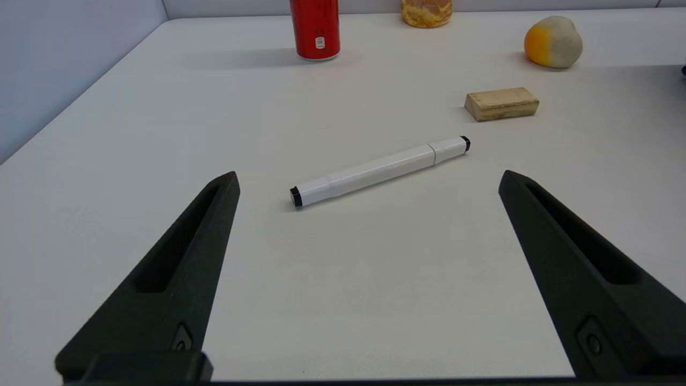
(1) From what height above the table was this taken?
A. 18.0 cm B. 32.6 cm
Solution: A. 18.0 cm
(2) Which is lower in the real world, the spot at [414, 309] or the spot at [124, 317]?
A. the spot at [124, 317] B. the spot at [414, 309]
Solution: B. the spot at [414, 309]
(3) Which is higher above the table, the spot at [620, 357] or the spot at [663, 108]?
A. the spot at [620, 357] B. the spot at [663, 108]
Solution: A. the spot at [620, 357]
